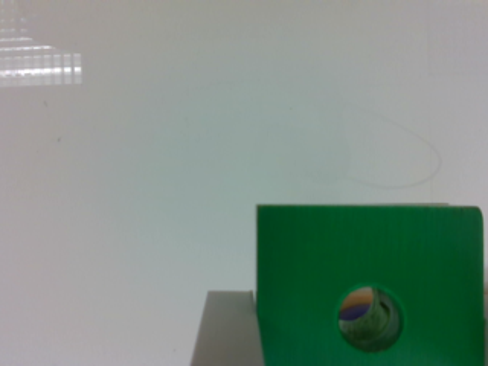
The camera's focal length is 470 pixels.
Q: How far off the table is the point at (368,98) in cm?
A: 0.0 cm
